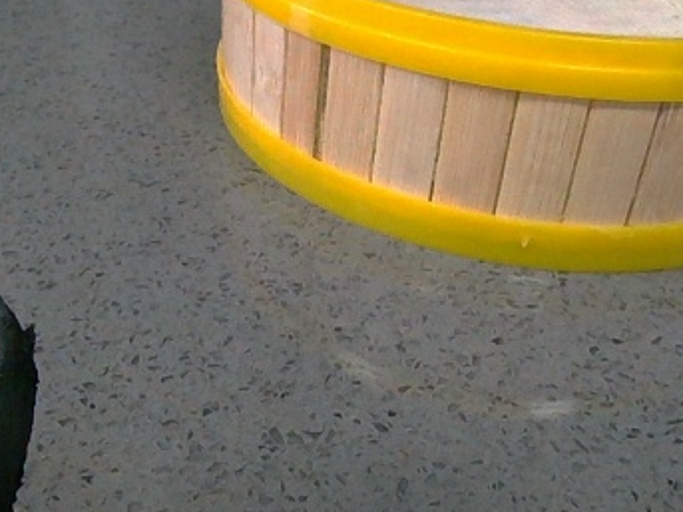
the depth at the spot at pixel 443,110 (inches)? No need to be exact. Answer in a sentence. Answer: From the lens, the spot at pixel 443,110 is about 8 in away.
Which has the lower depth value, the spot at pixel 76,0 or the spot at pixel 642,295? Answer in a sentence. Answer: Looking at the spot at pixel 76,0 and the spot at pixel 642,295, what sits nearer the lens is the spot at pixel 642,295.
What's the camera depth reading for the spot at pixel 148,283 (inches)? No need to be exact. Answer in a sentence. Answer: The spot at pixel 148,283 has a depth from the camera of 8 in.
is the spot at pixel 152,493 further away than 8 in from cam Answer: No.
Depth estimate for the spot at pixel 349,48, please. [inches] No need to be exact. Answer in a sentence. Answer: The camera is separated from the spot at pixel 349,48 by 8 in.
